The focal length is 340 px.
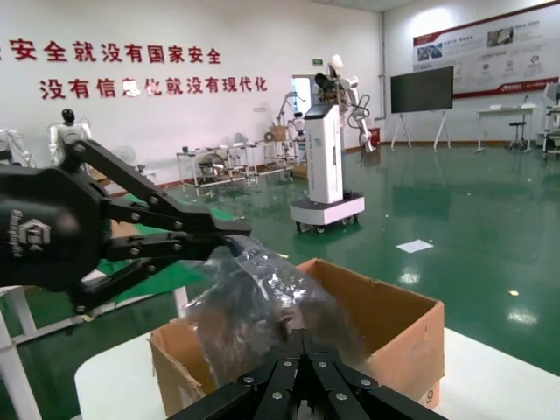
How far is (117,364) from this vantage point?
655 millimetres

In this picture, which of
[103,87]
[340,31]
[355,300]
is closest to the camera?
[355,300]

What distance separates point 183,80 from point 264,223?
12.163 ft

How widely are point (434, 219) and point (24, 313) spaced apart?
3.34 m

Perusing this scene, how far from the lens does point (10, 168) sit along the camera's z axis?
19.9cm

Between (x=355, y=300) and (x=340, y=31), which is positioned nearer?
(x=355, y=300)

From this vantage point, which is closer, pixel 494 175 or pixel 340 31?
pixel 494 175

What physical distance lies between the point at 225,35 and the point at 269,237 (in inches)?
183.31

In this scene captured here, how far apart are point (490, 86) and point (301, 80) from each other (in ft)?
11.53

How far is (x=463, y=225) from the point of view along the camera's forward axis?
311.2 centimetres

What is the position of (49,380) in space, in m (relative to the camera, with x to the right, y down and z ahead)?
(-1.166, 0.843, 1.701)

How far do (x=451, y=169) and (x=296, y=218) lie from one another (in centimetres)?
325.5

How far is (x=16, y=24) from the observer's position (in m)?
4.87

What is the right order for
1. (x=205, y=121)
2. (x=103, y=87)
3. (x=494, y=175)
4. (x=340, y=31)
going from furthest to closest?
(x=340, y=31) → (x=205, y=121) → (x=103, y=87) → (x=494, y=175)

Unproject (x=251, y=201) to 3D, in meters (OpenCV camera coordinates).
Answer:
(-0.430, -0.150, 4.891)

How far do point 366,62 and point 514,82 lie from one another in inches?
120.31

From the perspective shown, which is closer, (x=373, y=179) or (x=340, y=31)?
(x=373, y=179)

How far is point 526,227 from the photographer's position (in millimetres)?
2889

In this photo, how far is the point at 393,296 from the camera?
507 millimetres

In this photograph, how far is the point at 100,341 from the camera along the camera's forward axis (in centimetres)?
197.3

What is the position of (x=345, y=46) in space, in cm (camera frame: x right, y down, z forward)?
(137.0, -358.0, 738.0)

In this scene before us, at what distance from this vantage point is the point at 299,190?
521.7cm

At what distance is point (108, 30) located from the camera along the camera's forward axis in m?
5.43
